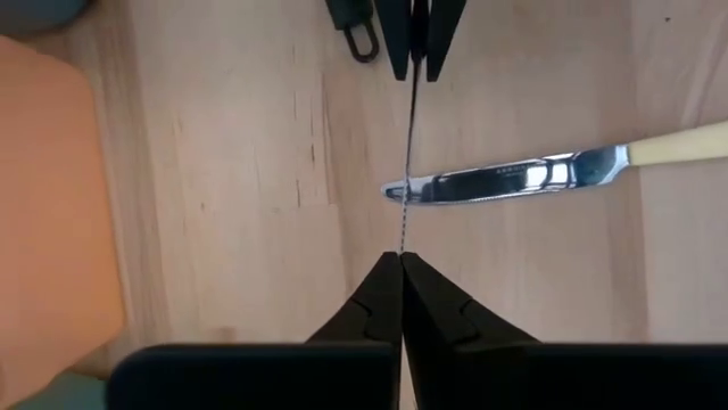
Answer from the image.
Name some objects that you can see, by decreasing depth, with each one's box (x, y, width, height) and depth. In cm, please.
1. orange plastic object: [0, 36, 123, 373]; 19.0 cm
2. table knife: [381, 122, 347, 83]; 15.9 cm

